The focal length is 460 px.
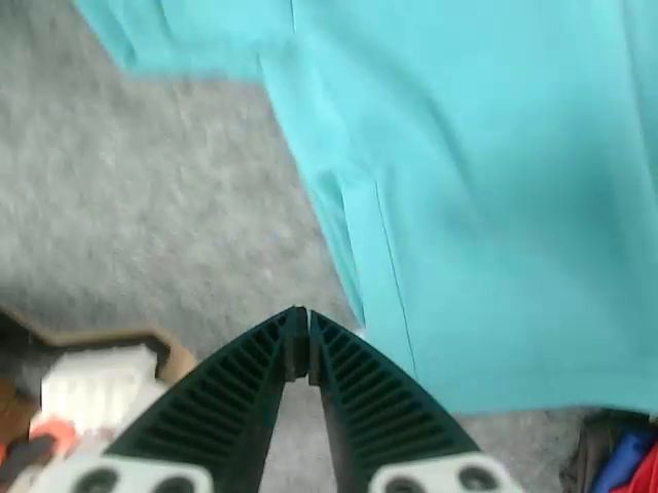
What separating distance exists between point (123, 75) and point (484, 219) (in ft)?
0.492

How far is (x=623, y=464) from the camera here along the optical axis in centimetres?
21.9

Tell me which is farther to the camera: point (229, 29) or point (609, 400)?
point (609, 400)

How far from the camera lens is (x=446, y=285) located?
0.207 metres

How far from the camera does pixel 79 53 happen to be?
16.9 centimetres

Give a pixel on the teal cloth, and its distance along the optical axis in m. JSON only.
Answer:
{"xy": [483, 185], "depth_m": 0.184}

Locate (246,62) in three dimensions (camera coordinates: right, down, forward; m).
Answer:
(-0.033, -0.067, 0.167)

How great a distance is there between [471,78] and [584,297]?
0.360ft

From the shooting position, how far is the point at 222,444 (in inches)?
3.27

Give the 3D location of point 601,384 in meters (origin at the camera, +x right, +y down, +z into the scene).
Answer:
(0.129, 0.068, 0.229)

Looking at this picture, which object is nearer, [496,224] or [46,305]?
[496,224]

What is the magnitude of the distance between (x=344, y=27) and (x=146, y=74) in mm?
75

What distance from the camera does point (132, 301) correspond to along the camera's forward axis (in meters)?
0.223

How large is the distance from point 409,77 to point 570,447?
21.5 centimetres

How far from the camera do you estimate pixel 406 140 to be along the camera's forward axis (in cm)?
17.7

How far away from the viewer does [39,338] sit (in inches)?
9.43

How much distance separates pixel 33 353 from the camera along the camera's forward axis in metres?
0.244

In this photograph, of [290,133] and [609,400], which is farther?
[609,400]
